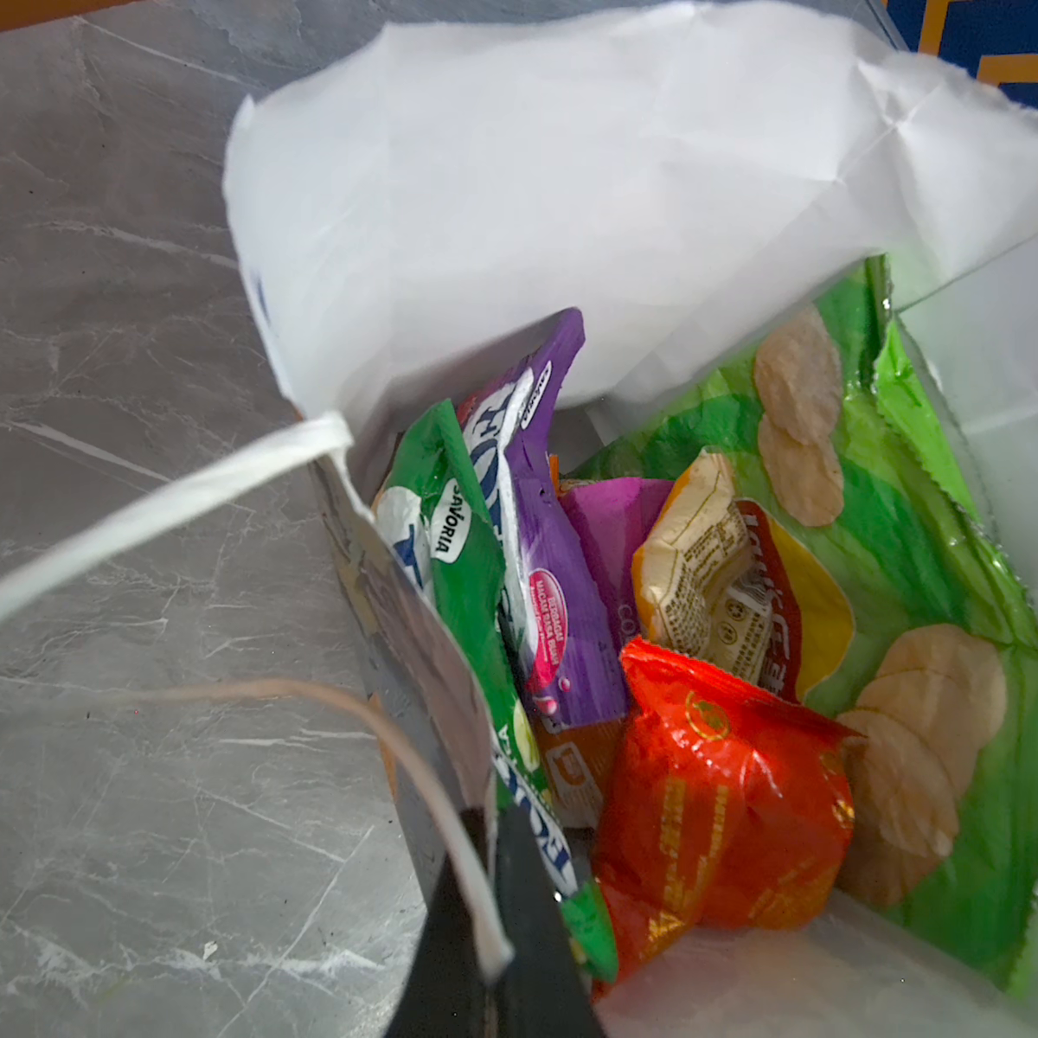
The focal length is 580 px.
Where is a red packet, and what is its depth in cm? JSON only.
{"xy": [718, 790], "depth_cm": 14.6}
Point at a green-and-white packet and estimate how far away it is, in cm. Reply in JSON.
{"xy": [456, 576], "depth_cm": 14.8}
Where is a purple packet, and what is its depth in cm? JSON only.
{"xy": [551, 556], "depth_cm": 17.6}
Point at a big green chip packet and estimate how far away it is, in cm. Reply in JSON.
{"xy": [943, 556], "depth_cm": 16.0}
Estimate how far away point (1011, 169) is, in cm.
11.9
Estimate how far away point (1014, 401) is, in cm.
14.3
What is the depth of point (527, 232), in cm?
15.1
